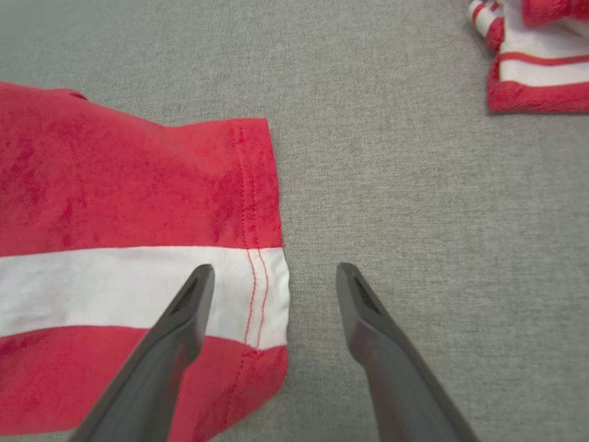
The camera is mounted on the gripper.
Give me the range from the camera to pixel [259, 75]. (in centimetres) The depth is 18 centimetres.
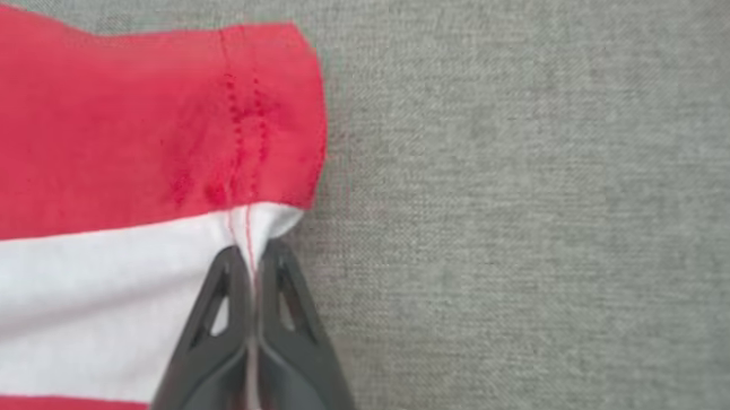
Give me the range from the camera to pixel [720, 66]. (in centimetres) The depth is 14 centimetres.
